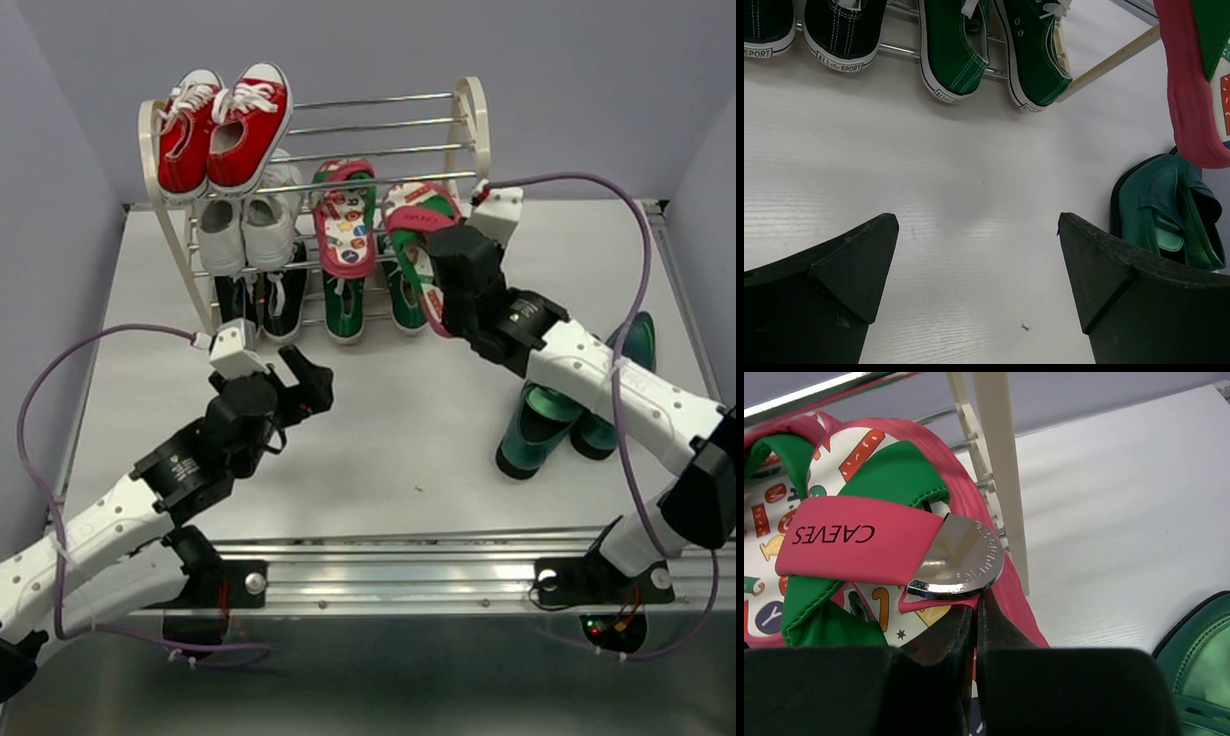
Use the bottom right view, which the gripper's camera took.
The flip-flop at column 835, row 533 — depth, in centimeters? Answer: The estimated depth of the flip-flop at column 835, row 533 from the camera is 13.7cm.
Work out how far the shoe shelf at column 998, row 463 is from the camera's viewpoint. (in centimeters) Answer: Relative to the camera, the shoe shelf at column 998, row 463 sits at a depth of 18.1cm.
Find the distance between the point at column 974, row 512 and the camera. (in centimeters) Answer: In this image, the depth of the point at column 974, row 512 is roughly 16.0cm.
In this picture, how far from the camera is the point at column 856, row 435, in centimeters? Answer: Looking through the camera, the point at column 856, row 435 is about 18.6cm away.
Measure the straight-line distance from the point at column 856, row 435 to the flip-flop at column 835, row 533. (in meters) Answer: In the real scene, the point at column 856, row 435 and the flip-flop at column 835, row 533 are separated by 0.082m, point to point.
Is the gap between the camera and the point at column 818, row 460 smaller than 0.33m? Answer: Yes.
